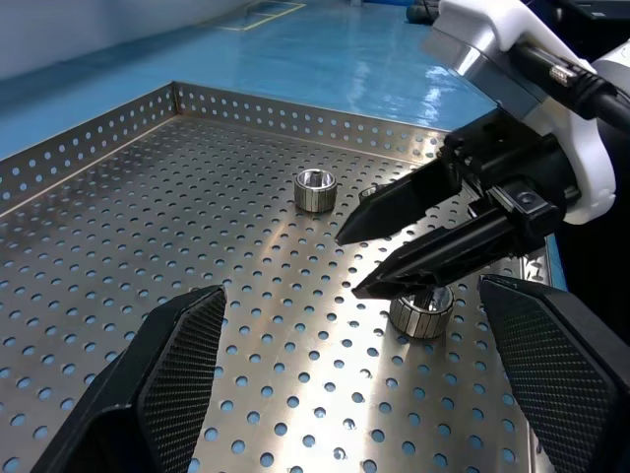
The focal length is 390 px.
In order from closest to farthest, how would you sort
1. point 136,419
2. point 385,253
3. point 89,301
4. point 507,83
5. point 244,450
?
point 136,419 < point 507,83 < point 244,450 < point 89,301 < point 385,253

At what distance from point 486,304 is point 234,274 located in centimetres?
19.0

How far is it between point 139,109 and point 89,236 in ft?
0.60

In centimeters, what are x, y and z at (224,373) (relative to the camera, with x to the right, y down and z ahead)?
(-4.9, 7.2, 20.9)

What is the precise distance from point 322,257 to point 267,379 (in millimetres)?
101

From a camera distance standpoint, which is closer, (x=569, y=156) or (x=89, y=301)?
(x=569, y=156)

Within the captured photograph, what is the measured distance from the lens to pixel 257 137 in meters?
0.42

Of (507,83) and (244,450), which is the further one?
(244,450)

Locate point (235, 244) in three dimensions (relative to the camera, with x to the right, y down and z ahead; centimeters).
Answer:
(-5.9, 0.3, 28.8)

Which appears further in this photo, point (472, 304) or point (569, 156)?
point (472, 304)

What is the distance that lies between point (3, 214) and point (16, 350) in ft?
0.48

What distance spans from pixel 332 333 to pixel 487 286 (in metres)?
0.14

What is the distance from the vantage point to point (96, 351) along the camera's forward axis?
217 millimetres

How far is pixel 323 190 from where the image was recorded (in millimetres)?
304

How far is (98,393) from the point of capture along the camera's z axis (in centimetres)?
6.2

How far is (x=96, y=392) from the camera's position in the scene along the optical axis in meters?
0.06

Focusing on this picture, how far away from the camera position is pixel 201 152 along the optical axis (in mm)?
394

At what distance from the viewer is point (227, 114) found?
1.448 feet

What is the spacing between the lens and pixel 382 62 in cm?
66.8

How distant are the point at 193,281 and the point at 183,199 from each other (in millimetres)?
98

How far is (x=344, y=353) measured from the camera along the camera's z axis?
22.2 centimetres

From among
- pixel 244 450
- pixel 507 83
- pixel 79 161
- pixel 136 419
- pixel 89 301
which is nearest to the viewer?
pixel 136 419

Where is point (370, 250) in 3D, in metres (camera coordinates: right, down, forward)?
(0.041, 0.007, 0.288)
